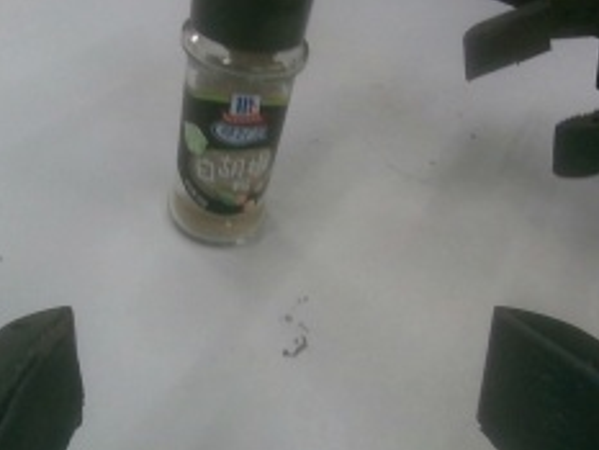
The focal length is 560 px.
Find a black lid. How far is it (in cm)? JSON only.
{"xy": [258, 24], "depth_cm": 16.1}
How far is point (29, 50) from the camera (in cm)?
30.6
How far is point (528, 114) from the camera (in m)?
0.353
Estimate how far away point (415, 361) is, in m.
0.209
